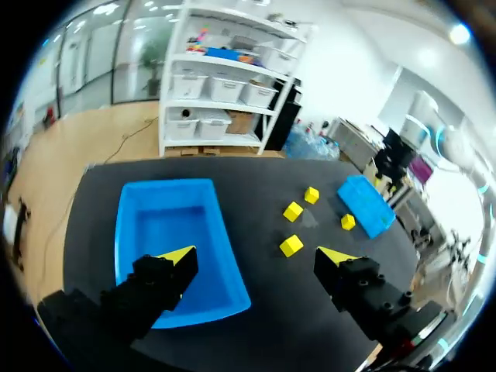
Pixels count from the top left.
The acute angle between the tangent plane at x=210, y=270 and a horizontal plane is 1 deg.
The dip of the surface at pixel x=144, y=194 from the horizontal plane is 88 deg.
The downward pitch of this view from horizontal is 42 deg.
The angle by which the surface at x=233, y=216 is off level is 0 deg.
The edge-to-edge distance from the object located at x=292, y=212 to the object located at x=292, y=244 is 5.9 cm.
